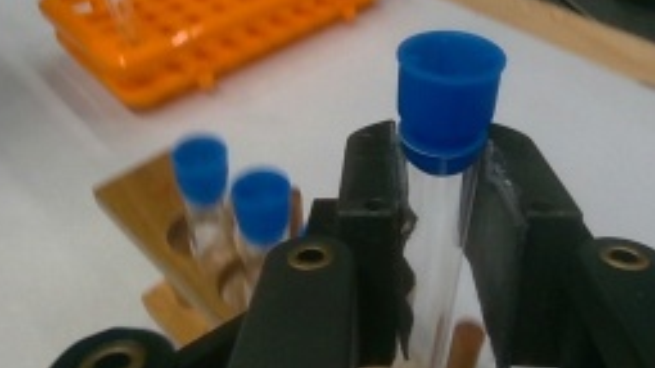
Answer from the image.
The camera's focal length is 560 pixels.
- How wide must the gripper open to fit around the blue cap at pixel x=450, y=60?
- About 0.012 metres.
- Depth of the blue cap at pixel x=450, y=60 from the viewer?
- About 0.072 metres.
